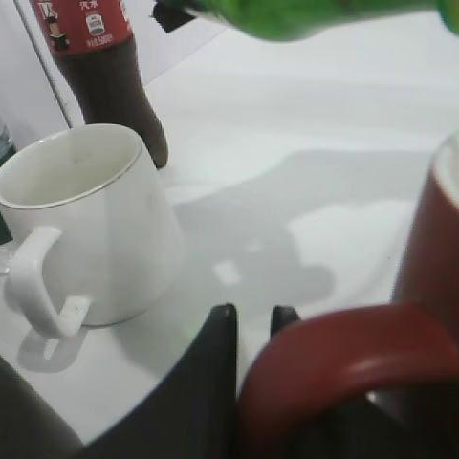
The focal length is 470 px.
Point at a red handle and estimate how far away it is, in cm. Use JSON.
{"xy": [347, 359], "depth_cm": 6.7}
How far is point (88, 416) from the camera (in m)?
0.227
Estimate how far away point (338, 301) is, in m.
0.256
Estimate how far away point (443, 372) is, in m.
0.067
